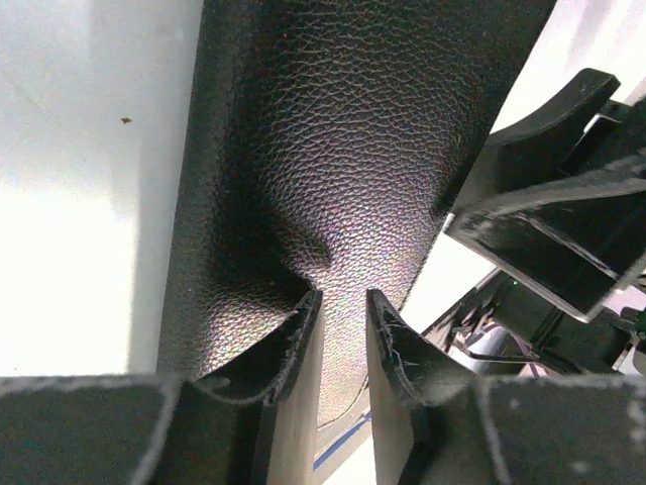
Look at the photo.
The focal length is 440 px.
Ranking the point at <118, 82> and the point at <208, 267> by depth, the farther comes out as the point at <208, 267>.
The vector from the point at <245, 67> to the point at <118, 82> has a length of 28 mm.
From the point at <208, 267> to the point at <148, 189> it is 26 mm.
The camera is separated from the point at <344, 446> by 387 mm.
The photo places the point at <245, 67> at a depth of 100 mm.
